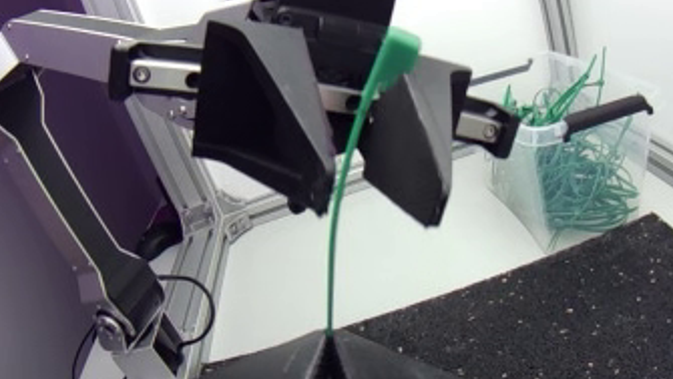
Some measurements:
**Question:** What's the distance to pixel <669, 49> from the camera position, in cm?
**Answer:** 49.1 cm.

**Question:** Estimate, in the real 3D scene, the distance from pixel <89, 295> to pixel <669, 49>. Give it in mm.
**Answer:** Looks like 778 mm.

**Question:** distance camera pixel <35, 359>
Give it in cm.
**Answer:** Pixel <35, 359> sits about 124.5 cm away.

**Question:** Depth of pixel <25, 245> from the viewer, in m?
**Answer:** Roughly 1.410 m from the viewpoint.

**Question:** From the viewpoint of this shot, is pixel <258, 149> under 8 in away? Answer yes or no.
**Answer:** yes

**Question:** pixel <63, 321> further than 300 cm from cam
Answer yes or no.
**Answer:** no

